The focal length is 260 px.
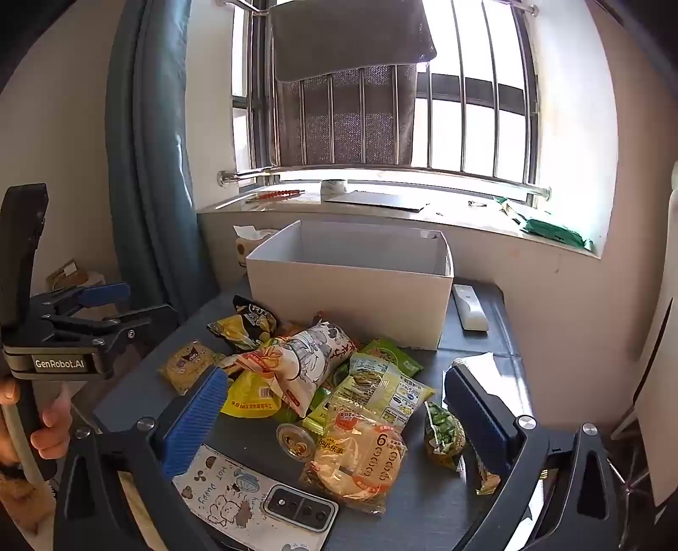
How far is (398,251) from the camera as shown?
503 millimetres

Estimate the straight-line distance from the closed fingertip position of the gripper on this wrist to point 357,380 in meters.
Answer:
0.137

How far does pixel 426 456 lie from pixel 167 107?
90.6 cm

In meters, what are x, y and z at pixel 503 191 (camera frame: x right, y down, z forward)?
(0.707, -0.424, 0.859)

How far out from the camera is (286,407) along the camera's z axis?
0.226 m

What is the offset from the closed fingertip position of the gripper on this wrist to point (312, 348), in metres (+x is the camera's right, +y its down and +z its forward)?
(-0.021, 0.016, 0.114)

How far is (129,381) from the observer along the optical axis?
29.0 centimetres

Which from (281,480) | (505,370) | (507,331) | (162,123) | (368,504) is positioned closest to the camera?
(368,504)

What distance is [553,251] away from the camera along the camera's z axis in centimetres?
43.8

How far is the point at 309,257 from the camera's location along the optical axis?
56.3 cm

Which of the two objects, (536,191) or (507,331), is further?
(536,191)

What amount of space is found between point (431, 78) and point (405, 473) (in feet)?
3.578

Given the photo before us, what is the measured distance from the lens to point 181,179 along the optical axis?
1.938 ft

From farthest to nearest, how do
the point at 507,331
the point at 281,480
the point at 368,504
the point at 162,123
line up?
the point at 162,123 → the point at 507,331 → the point at 281,480 → the point at 368,504

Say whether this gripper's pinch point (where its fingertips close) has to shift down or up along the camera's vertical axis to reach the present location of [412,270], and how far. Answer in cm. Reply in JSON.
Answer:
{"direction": "up", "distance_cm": 8.3}

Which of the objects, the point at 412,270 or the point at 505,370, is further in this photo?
the point at 412,270

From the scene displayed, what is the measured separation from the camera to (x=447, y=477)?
0.193 m

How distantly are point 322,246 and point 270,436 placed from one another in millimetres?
391

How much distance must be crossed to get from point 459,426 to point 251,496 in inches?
8.16

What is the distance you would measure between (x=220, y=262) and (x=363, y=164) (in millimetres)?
639

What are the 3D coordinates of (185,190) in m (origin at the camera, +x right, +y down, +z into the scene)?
(-0.424, -0.295, 0.620)

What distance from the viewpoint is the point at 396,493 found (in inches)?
7.30

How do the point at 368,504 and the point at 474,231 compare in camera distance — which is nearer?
the point at 368,504

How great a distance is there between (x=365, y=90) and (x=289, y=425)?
3.444ft

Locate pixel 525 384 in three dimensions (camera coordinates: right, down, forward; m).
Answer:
(0.266, 0.127, 0.275)

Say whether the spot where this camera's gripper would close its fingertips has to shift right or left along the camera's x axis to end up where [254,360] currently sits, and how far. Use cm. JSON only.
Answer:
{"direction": "left", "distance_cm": 7.2}

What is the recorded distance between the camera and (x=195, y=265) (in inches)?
28.53
